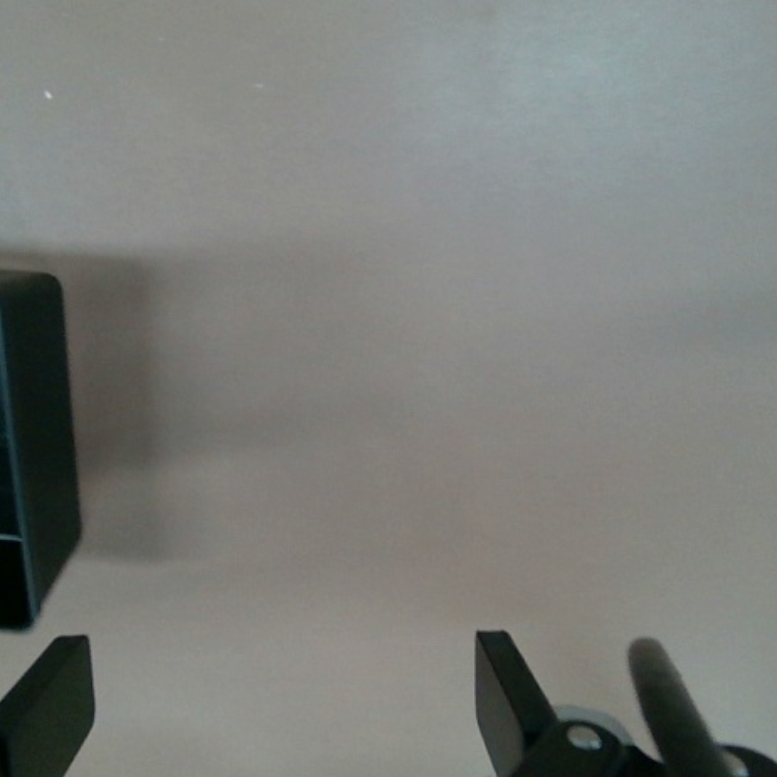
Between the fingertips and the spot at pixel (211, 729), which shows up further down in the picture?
The spot at pixel (211, 729).
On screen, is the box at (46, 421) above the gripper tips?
Yes.
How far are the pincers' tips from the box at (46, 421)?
Approx. 34.0 centimetres.
